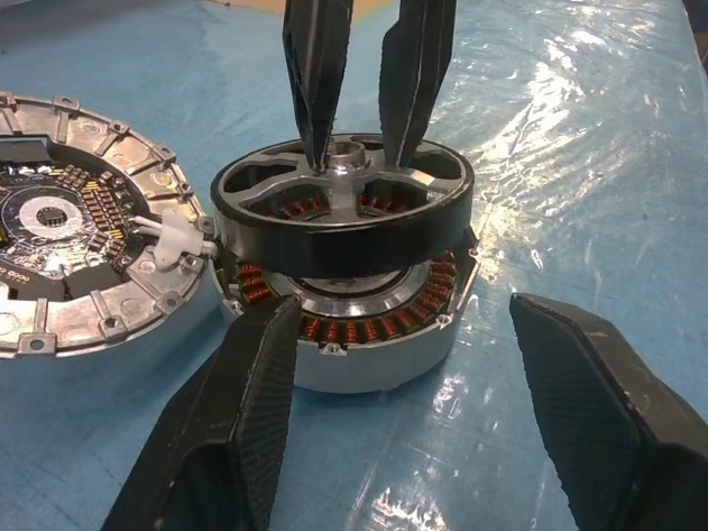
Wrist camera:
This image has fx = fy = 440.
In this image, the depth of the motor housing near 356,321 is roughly 5 inches.
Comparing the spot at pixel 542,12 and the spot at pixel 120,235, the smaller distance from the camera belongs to the spot at pixel 120,235.
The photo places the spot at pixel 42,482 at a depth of 5 inches.
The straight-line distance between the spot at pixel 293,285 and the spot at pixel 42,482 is 4 inches.
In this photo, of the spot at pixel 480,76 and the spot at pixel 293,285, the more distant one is the spot at pixel 480,76.
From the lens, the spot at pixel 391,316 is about 5 inches away.
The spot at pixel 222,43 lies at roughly 18 inches from the camera.
